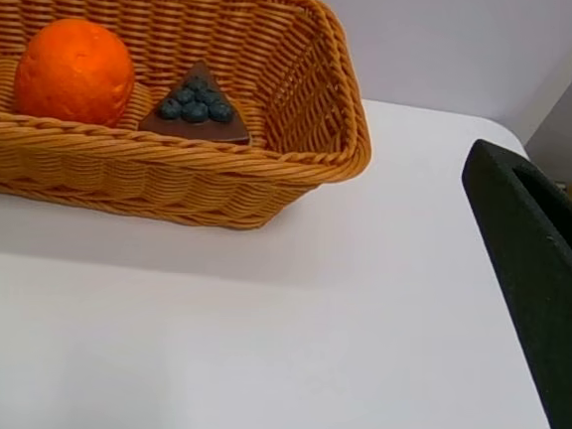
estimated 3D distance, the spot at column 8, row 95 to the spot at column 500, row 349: 36 centimetres
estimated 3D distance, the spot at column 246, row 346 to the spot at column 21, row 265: 14 centimetres
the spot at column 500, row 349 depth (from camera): 42 centimetres
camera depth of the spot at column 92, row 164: 35 centimetres
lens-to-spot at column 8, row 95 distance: 43 centimetres
